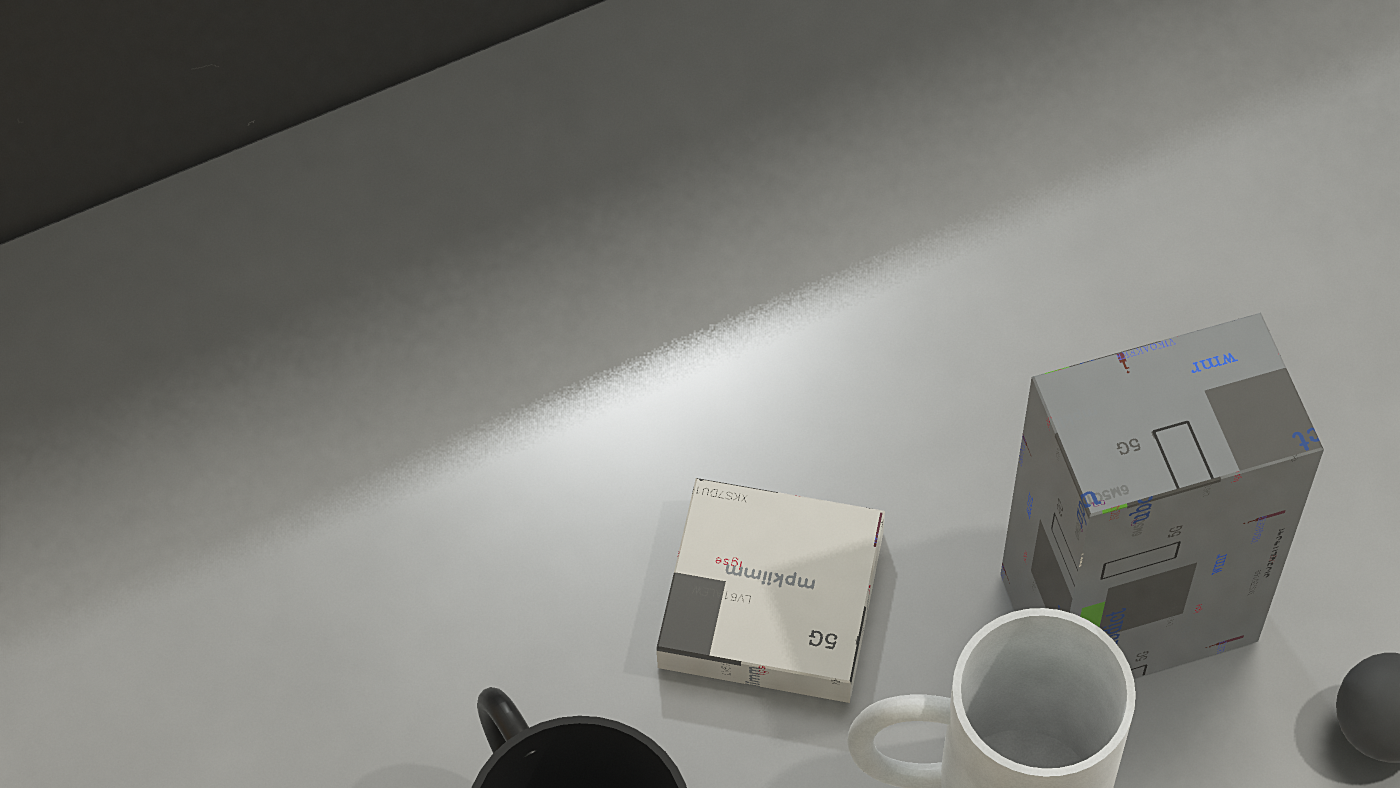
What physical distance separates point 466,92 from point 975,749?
0.430m

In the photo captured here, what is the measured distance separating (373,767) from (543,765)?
0.333 feet

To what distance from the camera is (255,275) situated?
4.386 ft

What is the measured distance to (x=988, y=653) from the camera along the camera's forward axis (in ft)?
3.756

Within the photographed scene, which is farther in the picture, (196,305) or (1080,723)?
(196,305)

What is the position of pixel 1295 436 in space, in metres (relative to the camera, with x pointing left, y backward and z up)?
(-0.213, -1.101, -0.015)

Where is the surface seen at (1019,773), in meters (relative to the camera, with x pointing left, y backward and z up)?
(-0.114, -1.101, -0.135)

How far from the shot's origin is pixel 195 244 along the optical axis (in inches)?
52.95

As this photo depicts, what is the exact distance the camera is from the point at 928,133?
4.483ft

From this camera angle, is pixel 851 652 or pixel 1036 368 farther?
pixel 1036 368

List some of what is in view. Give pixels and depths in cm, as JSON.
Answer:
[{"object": "box", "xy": [1162, 492], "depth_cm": 109.1}]

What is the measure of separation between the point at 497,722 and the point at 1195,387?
284 mm

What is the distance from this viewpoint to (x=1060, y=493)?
3.677 feet

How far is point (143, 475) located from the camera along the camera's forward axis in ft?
4.233

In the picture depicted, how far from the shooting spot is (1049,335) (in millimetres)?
1315

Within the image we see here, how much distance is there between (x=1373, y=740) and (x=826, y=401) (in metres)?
0.268

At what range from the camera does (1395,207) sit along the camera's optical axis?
52.89 inches
